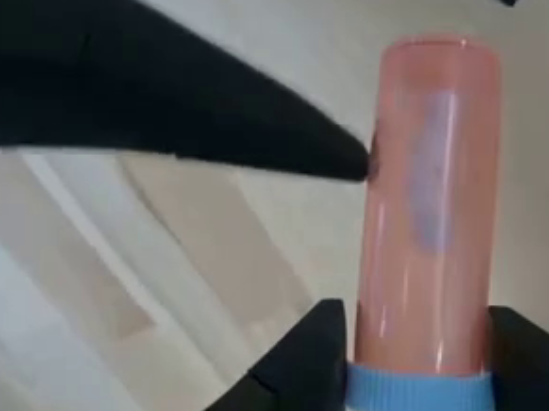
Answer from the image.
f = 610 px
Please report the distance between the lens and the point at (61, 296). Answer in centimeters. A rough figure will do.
About 38 centimeters.
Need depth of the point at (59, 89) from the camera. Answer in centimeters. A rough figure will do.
About 9 centimeters.
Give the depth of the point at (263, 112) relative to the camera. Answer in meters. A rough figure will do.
About 0.11 meters.
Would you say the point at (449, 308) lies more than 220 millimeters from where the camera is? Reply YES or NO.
NO.
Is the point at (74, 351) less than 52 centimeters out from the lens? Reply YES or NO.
YES.
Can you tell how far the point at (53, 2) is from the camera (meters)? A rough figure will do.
About 0.10 meters.
